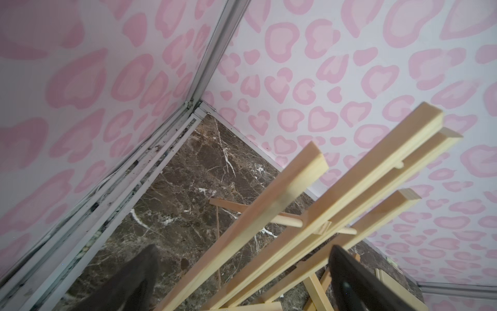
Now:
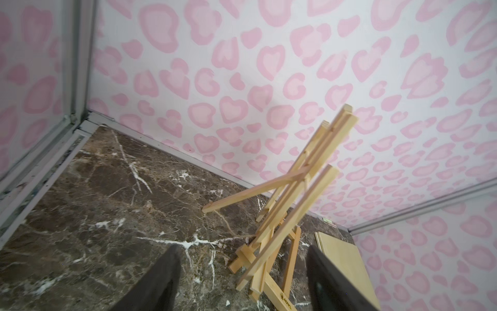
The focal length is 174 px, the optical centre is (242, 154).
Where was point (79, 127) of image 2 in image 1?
[194, 111]
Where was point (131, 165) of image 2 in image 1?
[224, 149]
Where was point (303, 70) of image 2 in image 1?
[415, 93]
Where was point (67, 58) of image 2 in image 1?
[204, 60]
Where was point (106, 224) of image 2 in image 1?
[204, 191]
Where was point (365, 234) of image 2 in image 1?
[441, 298]
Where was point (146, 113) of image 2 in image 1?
[242, 109]
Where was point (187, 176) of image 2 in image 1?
[262, 170]
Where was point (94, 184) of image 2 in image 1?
[200, 158]
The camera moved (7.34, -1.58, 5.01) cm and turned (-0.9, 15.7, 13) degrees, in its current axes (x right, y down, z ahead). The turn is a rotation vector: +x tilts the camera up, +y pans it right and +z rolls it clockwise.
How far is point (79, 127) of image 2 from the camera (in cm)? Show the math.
In image 1: (194, 111)
Lens distortion: small
Corrected for the turn = (194, 111) rotated by (0.9, -15.7, -13) degrees = (126, 122)
Disparity in x = 126 - 79 = 47 px
Pixels from centre = 126 - 242 = -116 px
Depth = (focal length × move right - pixels from centre × move ahead) / disparity = (174 × 7.34 - (-116) × 5.01) / 47 = (1277.16 - (-581.16)) / 47 = 1858.32 / 47 = 39.5 cm
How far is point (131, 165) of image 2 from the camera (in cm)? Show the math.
In image 1: (224, 149)
Lens distortion: small
Corrected for the turn = (224, 149) rotated by (0.9, -15.7, -13) degrees = (172, 156)
Disparity in x = 172 - 131 = 41 px
Pixels from centre = 172 - 242 = -70 px
Depth = (focal length × move right - pixels from centre × move ahead) / disparity = (174 × 7.34 - (-70) × 5.01) / 41 = (1277.16 - (-350.7)) / 41 = 1627.86 / 41 = 39.7 cm
